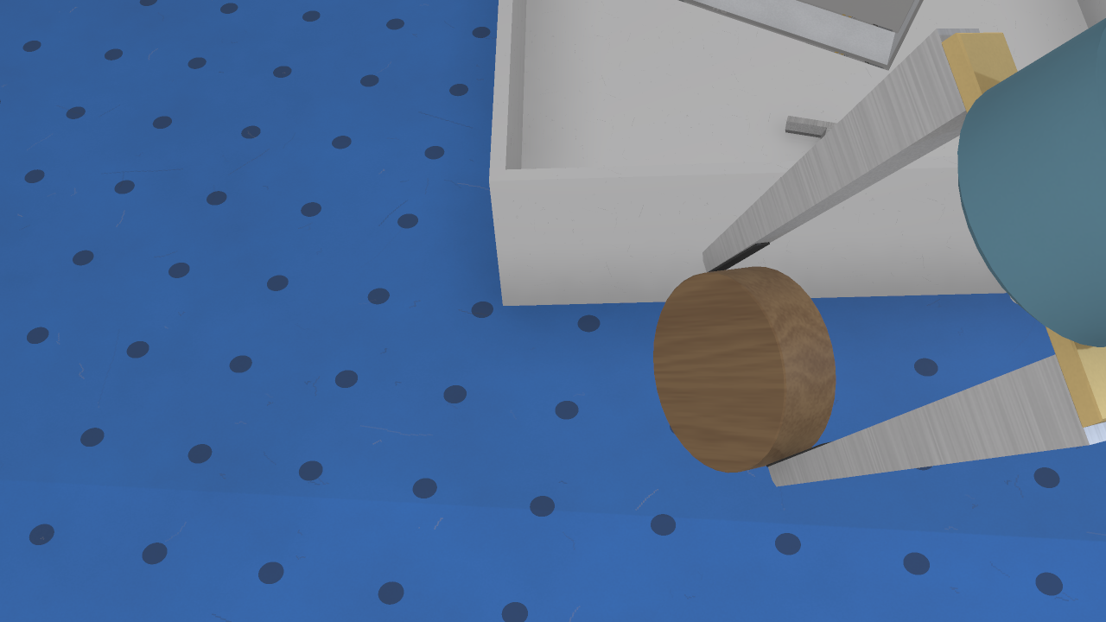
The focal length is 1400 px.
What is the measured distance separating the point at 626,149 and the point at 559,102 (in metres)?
0.048

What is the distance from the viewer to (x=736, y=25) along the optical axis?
729 mm

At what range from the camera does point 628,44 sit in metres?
0.723

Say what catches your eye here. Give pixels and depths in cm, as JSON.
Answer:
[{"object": "cylinder", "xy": [743, 368], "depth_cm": 41.9}]

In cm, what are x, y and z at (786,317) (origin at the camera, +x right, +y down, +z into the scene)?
(6.9, 0.2, 41.1)

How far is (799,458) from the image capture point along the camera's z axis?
0.413m

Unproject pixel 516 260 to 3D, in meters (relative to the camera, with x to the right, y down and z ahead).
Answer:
(-0.015, -0.021, 0.590)

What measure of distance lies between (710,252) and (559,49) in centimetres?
31.2

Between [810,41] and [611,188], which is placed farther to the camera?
[810,41]

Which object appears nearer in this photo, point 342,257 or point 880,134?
point 880,134

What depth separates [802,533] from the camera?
530 millimetres

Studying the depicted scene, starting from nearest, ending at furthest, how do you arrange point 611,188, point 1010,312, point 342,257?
point 611,188, point 1010,312, point 342,257

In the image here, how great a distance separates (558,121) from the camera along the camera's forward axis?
2.250ft

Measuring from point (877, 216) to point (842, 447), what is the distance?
0.641 ft

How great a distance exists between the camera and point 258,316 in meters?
0.615

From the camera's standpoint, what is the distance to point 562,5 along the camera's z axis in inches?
29.40

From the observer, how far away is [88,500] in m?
0.555

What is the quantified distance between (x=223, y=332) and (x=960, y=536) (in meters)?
0.317
